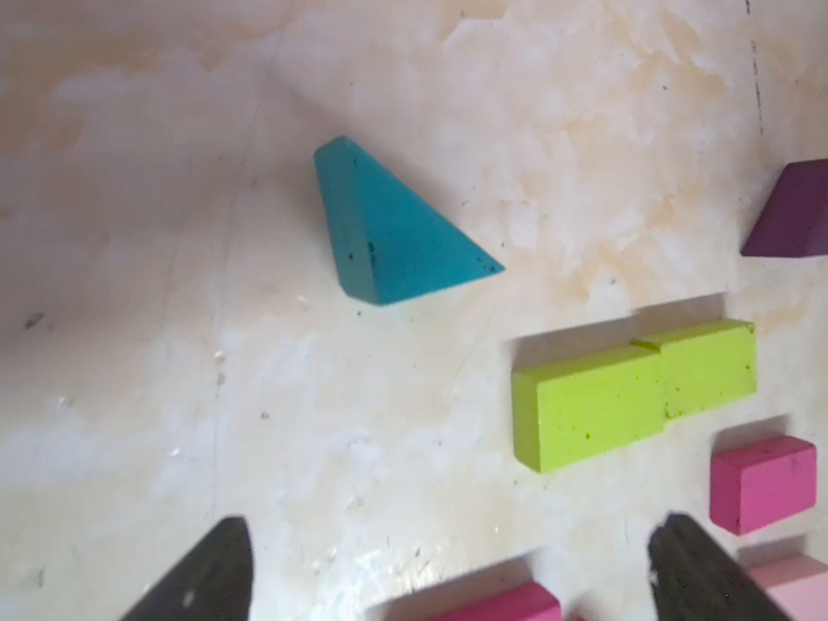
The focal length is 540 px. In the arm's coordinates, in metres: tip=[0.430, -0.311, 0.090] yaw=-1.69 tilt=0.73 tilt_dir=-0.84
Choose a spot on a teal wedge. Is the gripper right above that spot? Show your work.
Teal wedge: at (391, 232)
Going straight down, the gripper lands at: (324, 437)
Offset right in the image ≈ 0.006 m
Offset up in the image ≈ 0.055 m
Image right, in the arm's axes = (cos(yaw), sin(yaw)) = (cos(-1.69), sin(-1.69)) = (-0.119, -0.993)
Image up, in the arm's axes = (-sin(yaw), cos(yaw)) = (0.993, -0.119)
Move = offset right · image right + offset up · image up = 0.006 · (-0.119, -0.993) + 0.055 · (0.993, -0.119) = (0.054, -0.013) m
Target = tip + move = (0.430, -0.311) + (0.054, -0.013) = (0.484, -0.324) m
Length of the move = √(0.054² + (-0.013)²) = 0.056 m
Lined up (within 0.02 m)? 0.056 ≥ 0.02, so no
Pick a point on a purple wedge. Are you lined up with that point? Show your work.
Purple wedge: at (805, 212)
Going straight down, the gripper lands at: (324, 437)
Offset right in the image ≈ 0.213 m
Offset up in the image ≈ 0.070 m
Image right, in the arm's axes = (cos(yaw), sin(yaw)) = (cos(-1.69), sin(-1.69)) = (-0.119, -0.993)
Image up, in the arm's axes = (-sin(yaw), cos(yaw)) = (0.993, -0.119)
Move = offset right · image right + offset up · image up = 0.213 · (-0.119, -0.993) + 0.070 · (0.993, -0.119) = (0.044, -0.220) m
Target = tip + move = (0.430, -0.311) + (0.044, -0.220) = (0.474, -0.531) m
Length of the move = √(0.044² + (-0.220)²) = 0.224 m
Lined up (within 0.02 m)? 0.224 ≥ 0.02, so no
